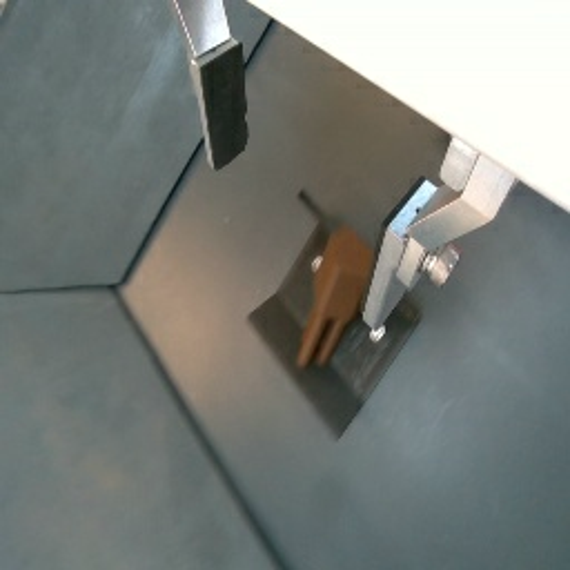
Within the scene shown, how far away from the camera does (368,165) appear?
0.343 meters

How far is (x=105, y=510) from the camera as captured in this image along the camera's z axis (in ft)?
1.088

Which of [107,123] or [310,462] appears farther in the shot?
[107,123]

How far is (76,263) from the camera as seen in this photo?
0.428 meters

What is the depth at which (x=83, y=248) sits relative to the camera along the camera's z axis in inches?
16.71

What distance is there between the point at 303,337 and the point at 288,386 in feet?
0.203

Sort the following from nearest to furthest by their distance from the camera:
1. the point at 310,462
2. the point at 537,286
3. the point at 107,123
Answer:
the point at 537,286 < the point at 310,462 < the point at 107,123

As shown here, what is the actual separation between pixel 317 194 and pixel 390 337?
131mm

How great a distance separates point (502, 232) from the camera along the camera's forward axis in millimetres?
295

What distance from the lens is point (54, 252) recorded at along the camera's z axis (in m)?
0.420

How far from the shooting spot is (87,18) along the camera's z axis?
36.0 cm

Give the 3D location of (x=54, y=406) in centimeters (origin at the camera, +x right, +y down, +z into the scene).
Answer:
(-24.0, 9.8, 36.9)

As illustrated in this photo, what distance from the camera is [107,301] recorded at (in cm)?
44.1

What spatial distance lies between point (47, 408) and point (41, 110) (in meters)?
0.242

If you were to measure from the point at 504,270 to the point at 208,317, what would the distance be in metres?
0.294

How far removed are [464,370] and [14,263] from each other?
0.498 m

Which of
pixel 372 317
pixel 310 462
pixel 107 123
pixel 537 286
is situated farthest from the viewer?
pixel 107 123

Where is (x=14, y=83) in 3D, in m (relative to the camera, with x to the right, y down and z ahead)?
(-0.279, -0.160, 0.363)

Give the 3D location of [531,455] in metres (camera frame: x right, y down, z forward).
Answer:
(0.201, 0.102, 0.274)

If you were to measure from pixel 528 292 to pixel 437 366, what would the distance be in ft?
0.279

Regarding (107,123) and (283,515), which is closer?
(283,515)

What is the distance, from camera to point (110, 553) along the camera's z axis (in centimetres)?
31.6

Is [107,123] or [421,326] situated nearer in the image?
[421,326]
